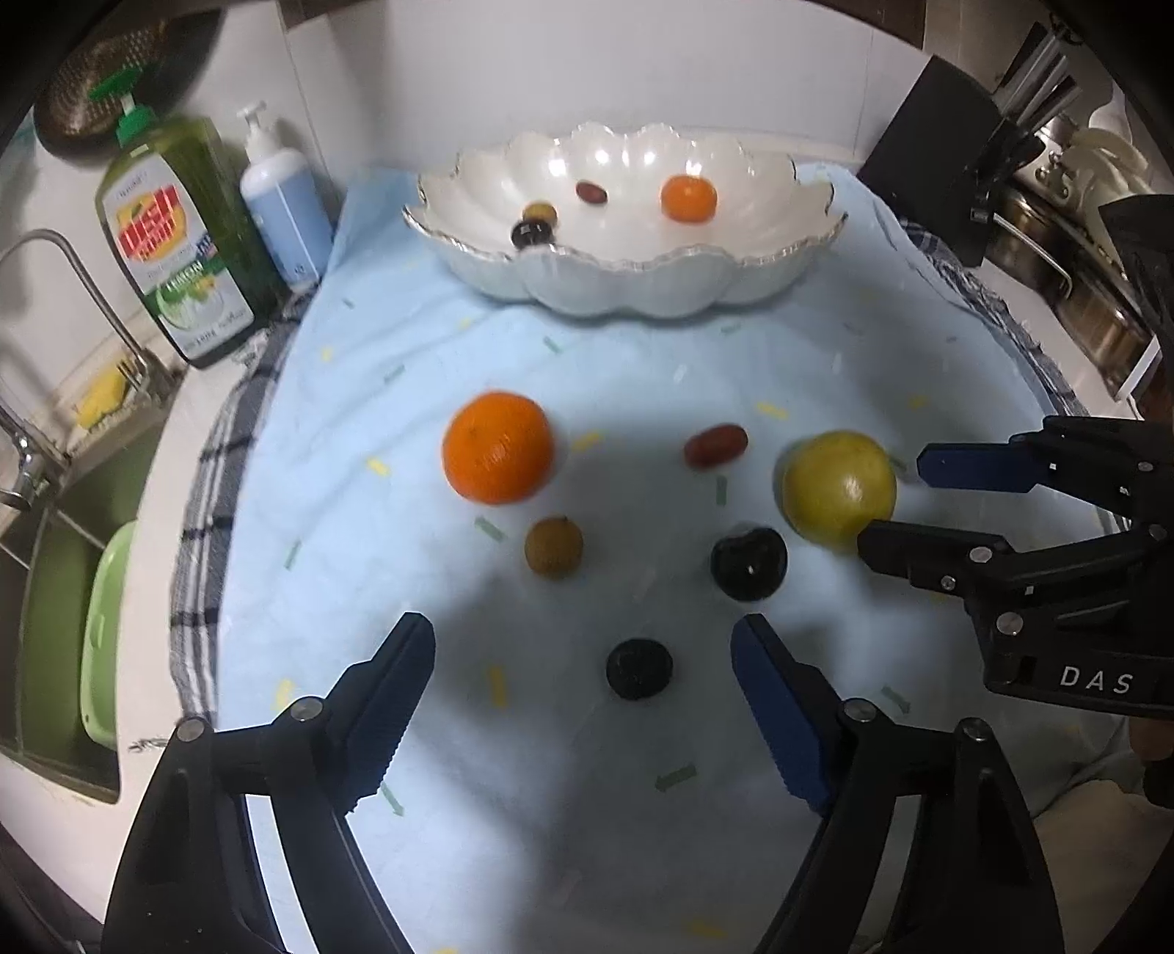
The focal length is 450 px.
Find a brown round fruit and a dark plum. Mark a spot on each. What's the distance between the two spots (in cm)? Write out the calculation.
Brown round fruit: pixel (555, 547), depth ≈ 15.9 cm
Dark plum: pixel (749, 563), depth ≈ 14.5 cm
Offset across the image ≈ 6.7 cm
Depth offset = 15.9 − 14.5 = 1.4 cm
Distance = √(offset across the image² + depth offset²) = √(6.7² + 1.4²) = 6.8 cm
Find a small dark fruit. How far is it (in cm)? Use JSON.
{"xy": [639, 668], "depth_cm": 13.8}
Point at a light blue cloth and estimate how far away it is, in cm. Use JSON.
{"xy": [412, 346], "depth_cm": 24.0}
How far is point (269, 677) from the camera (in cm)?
14.6
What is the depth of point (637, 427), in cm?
20.2
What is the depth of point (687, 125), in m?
0.325
